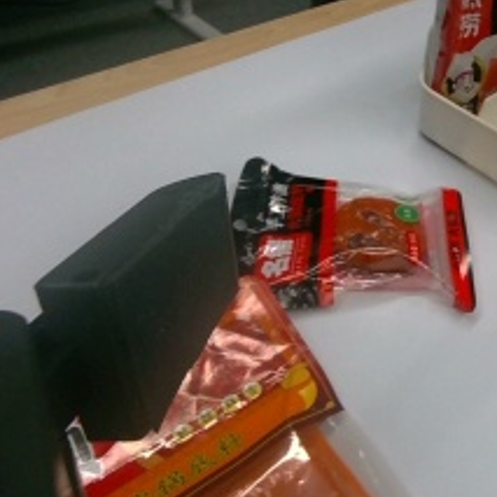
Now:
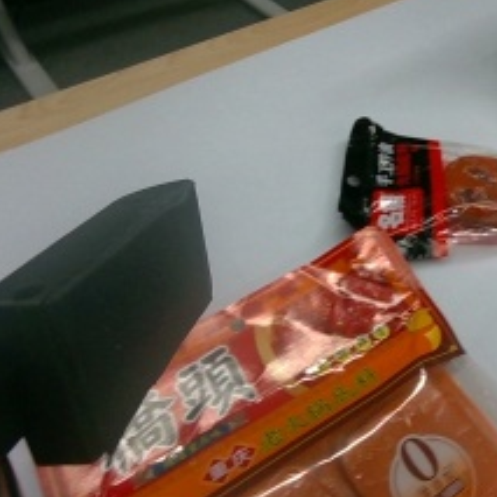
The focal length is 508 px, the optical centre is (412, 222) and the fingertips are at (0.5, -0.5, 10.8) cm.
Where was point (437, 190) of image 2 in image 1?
[327, 234]
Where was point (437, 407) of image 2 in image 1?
[302, 474]
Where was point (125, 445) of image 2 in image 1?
out of view
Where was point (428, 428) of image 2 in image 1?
out of view
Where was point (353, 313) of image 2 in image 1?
[224, 371]
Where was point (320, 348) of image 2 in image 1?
[184, 412]
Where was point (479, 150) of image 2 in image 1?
[376, 191]
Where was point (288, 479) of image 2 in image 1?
out of view
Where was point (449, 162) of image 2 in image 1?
[342, 204]
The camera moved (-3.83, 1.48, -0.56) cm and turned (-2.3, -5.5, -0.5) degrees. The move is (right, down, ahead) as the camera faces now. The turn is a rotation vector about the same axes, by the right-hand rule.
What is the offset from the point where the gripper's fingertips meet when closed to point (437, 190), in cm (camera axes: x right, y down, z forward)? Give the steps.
Match in image 1: (327, 234)
Lens distortion: small
Corrected for the turn = (327, 234) rotated by (2.3, 5.5, 0.5) degrees = (376, 213)
Disparity in x = 376 − 437 = -61 px
Pixels from centre = 376 − 412 = -36 px
Depth = (focal length × move right − pixels from centre × move ahead) ÷ disparity = (508 × (-3.83) − (-36) × (-0.56)) ÷ (-61) = (-1945.64 − 20.16) ÷ (-61) = -1965.8 ÷ (-61) = 32.2 cm
Right of the camera = (x − centre x) × depth ÷ focal length = (437 − 412) × 32.2 ÷ 508 = 1.6 cm
Down from the camera = (y − centre y) × depth ÷ focal length = (190 − 222) × 32.2 ÷ 508 = -2.0 cm
Offset = (right, down, depth) − fingertips = (1.6, -2.0, 32.2) − (0.5, -0.5, 10.8) = (1.1, -1.5, 21.4) cm
If I closed now, would that point be between the fingertips? no
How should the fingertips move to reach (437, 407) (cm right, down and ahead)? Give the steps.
Match in image 1: (302, 474)
Lens distortion: small
Corrected for the turn = (302, 474) rotated by (2.3, 5.5, 0.5) degrees = (352, 445)
Disparity in x = 352 − 437 = -85 px
Pixels from centre = 352 − 412 = -60 px
Depth = (focal length × move right − pixels from centre × move ahead) ÷ disparity = (508 × (-3.83) − (-60) × (-0.56)) ÷ (-85) = (-1945.64 − 33.6) ÷ (-85) = -1979.24 ÷ (-85) = 23.3 cm
Right of the camera = (x − centre x) × depth ÷ focal length = (437 − 412) × 23.3 ÷ 508 = 1.1 cm
Down from the camera = (y − centre y) × depth ÷ focal length = (407 − 222) × 23.3 ÷ 508 = 8.5 cm
Offset = (right, down, depth) − fingertips = (1.1, 8.5, 23.3) − (0.5, -0.5, 10.8) = (0.6, 9.0, 12.5) cm
If I closed now, would that point be between the fingertips? no
